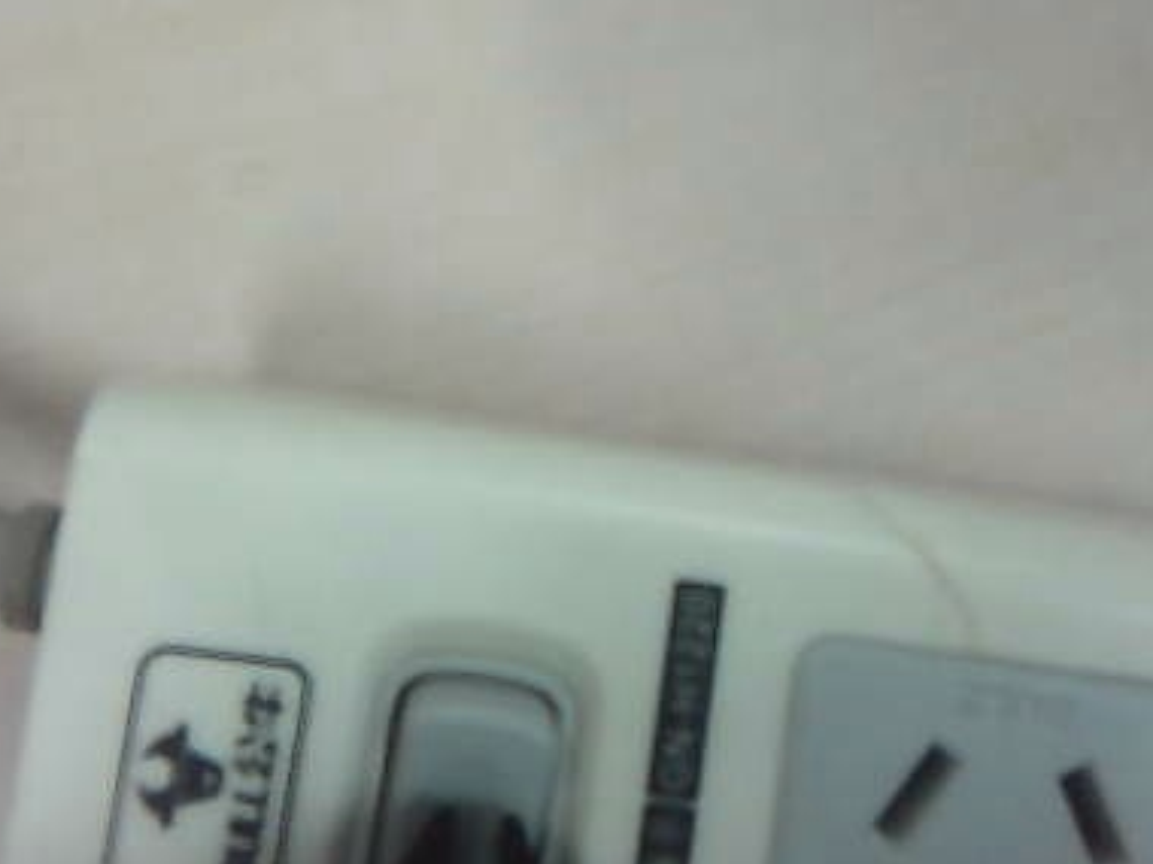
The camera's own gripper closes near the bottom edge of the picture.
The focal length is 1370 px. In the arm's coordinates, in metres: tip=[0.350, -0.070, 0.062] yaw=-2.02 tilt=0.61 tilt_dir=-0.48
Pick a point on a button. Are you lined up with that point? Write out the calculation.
Button: pixel (468, 777)
Spot straight below the gripper: (499, 733)
Error right in the image ~ 0.000 m
Error up in the image ~ 0.005 m (measured in the arm's xy plane; from this camera angle, the point appears below the landing spot)
Image right, in the arm's axes = (cos(yaw), sin(yaw)) = (cos(-2.02), sin(-2.02)) = (-0.434, -0.901)
Image up, in the arm's axes = (-sin(yaw), cos(yaw)) = (0.901, -0.434)
Move = error right * image right + error up * image up = 0.000 * (-0.434, -0.901) + 0.005 * (0.901, -0.434) = (0.005, -0.002) m
New position = tip + move = (0.350, -0.070) + (0.005, -0.002) = (0.355, -0.072) m
Distance to move = sqrt(0.005**2 + (-0.002)**2) = 0.005 m
Lined up (within 0.02 m)? 0.005 < 0.02, so yes
